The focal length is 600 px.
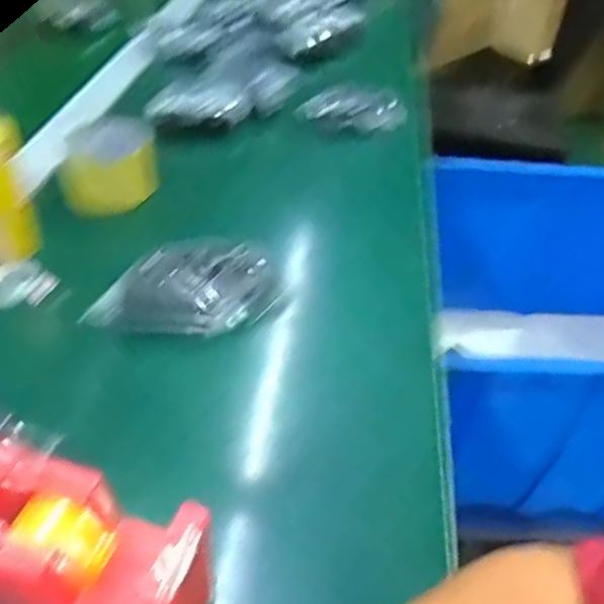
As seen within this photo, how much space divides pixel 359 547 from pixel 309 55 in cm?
86.0

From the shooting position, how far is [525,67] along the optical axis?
2.150 meters

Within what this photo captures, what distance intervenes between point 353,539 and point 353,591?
10.2cm

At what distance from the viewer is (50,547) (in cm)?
28.4

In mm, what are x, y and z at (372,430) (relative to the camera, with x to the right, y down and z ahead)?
(126, 228, 1073)

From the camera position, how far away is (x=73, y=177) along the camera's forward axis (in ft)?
1.919

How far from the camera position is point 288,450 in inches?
46.26

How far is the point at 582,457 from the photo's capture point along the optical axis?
2.595 ft

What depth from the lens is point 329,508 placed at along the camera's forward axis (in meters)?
1.154

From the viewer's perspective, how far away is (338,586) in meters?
1.155

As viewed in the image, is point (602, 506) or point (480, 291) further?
point (480, 291)

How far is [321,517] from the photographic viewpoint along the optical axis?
1.161 meters

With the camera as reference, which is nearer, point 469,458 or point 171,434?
point 469,458

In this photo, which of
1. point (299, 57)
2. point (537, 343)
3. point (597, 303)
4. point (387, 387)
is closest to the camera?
point (299, 57)

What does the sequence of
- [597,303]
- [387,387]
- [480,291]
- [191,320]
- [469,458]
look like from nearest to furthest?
[191,320] → [469,458] → [387,387] → [597,303] → [480,291]

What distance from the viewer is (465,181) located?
1.225 metres

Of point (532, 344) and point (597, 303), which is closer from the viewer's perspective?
point (532, 344)

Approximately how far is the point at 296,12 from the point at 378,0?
0.428 meters

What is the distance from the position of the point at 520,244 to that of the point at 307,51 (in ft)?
2.274

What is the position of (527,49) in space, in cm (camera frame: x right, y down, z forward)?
(84.7, -94.9, 226.8)

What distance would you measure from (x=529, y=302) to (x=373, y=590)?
2.614 feet

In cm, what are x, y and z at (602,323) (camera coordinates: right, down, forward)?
(54.8, 3.9, 110.1)

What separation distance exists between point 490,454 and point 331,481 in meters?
0.412
